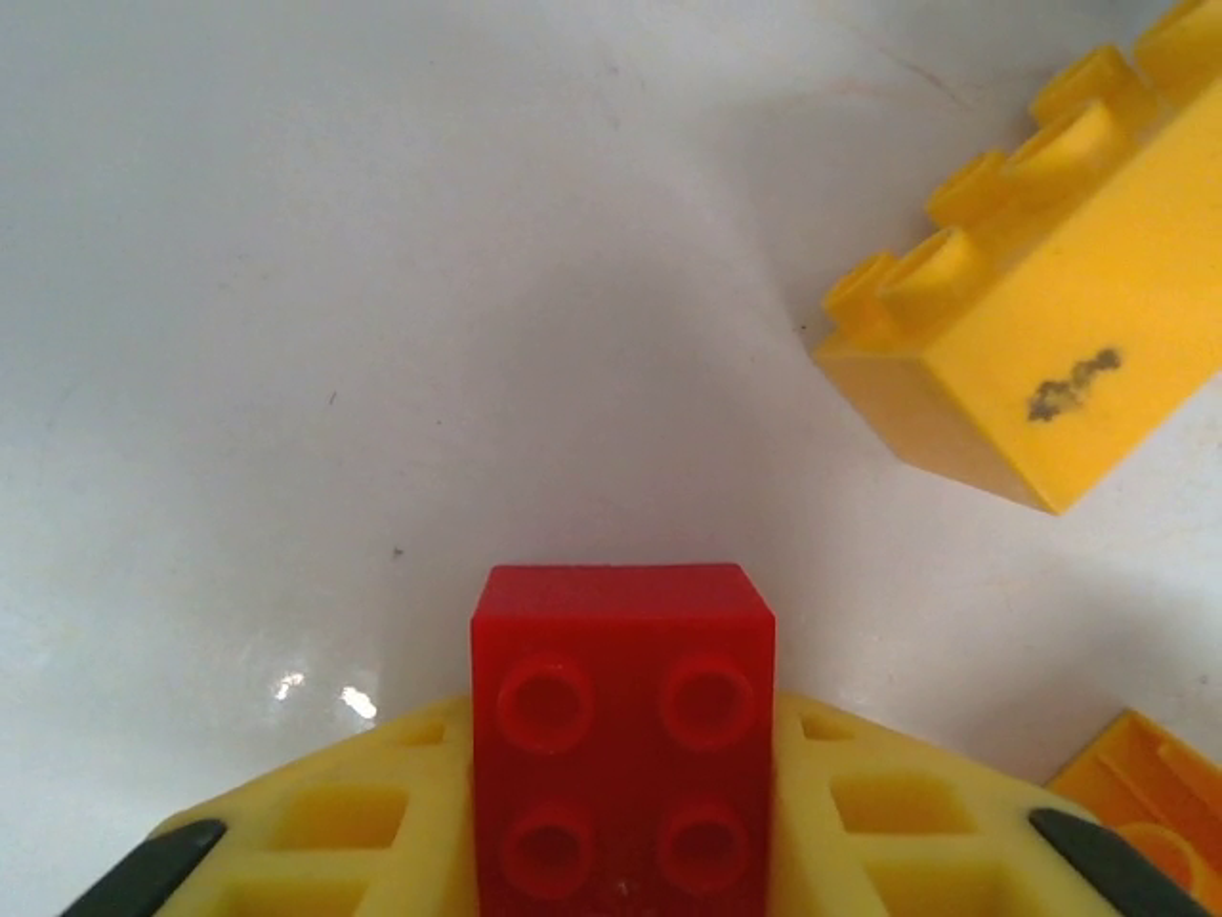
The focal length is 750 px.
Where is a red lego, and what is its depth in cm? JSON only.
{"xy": [621, 679], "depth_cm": 7.4}
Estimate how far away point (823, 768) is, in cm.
7.1
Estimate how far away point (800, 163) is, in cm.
9.0
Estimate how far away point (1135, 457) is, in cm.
9.6
